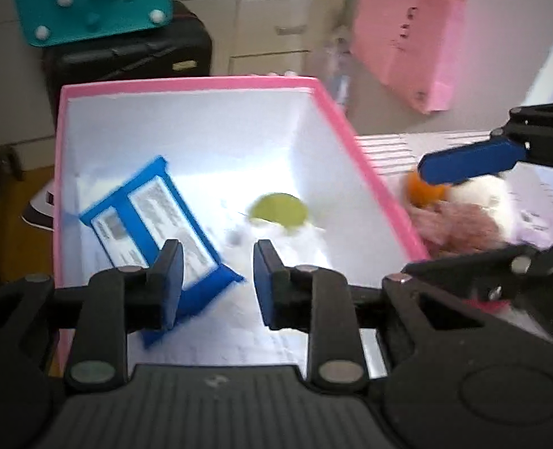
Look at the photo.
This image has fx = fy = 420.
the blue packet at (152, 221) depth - 30.7 centimeters
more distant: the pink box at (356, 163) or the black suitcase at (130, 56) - the black suitcase
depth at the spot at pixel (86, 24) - 66.8 centimeters
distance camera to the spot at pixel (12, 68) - 82.8 centimeters
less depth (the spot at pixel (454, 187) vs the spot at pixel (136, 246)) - the spot at pixel (136, 246)
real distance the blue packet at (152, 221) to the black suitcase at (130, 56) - 56.2 centimeters
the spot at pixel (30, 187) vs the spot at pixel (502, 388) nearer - the spot at pixel (502, 388)
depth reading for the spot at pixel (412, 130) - 99.8 centimeters
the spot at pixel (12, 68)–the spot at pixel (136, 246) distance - 84.3 centimeters
